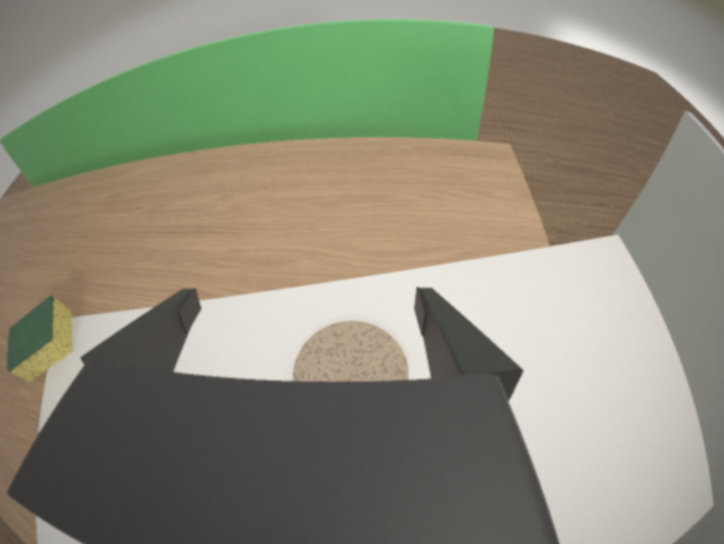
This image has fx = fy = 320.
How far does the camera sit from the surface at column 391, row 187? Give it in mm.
359 millimeters

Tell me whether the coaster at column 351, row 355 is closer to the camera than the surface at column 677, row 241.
Yes

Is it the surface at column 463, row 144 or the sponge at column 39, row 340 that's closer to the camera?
The sponge at column 39, row 340

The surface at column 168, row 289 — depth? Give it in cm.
29.8 centimeters

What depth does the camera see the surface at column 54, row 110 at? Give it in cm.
50.2 centimeters

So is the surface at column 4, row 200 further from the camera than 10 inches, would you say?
Yes

